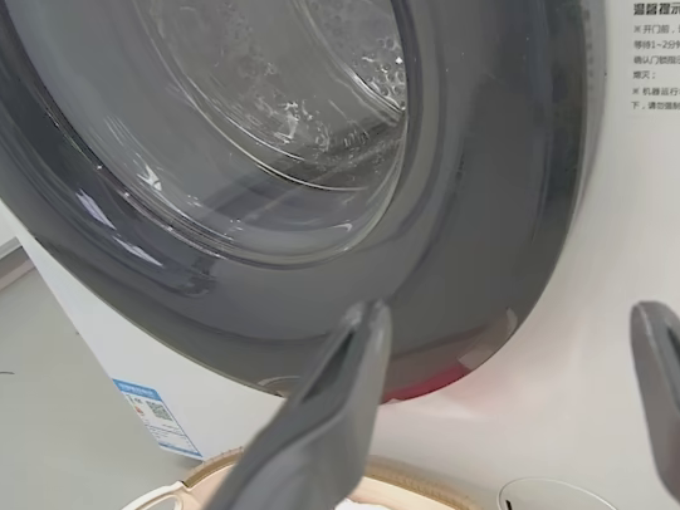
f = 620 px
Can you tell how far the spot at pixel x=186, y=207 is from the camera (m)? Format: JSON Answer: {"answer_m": 0.476}
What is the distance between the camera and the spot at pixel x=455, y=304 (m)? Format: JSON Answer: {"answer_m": 0.309}
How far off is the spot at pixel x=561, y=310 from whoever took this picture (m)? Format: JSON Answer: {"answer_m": 0.322}
